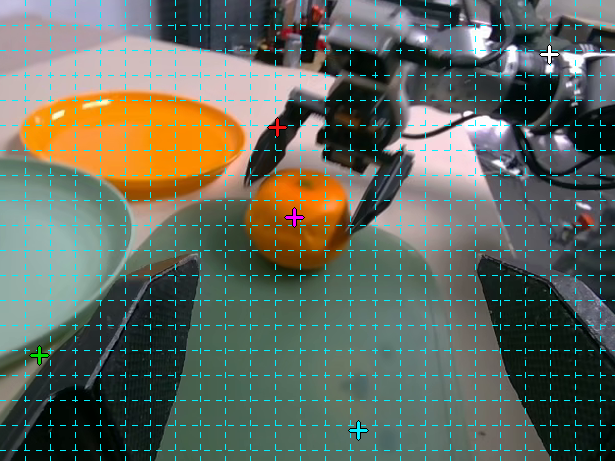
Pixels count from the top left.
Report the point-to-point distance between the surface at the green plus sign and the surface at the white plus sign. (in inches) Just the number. 16
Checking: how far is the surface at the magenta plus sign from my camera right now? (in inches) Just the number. 10
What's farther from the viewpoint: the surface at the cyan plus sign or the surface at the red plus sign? surface at the red plus sign
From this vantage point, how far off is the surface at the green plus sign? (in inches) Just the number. 8
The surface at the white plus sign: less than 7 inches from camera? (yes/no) No.
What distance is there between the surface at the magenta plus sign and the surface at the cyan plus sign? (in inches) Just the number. 5
